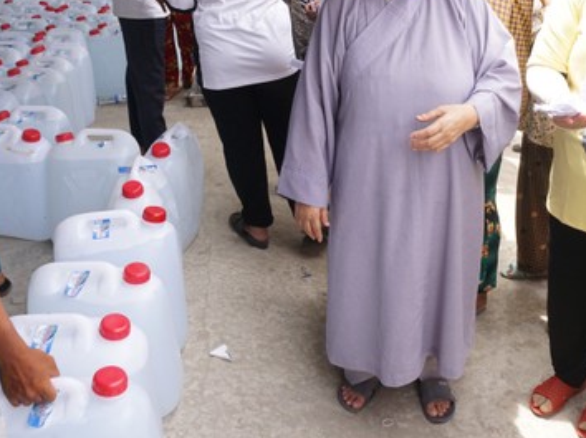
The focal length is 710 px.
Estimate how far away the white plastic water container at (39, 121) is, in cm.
335.2
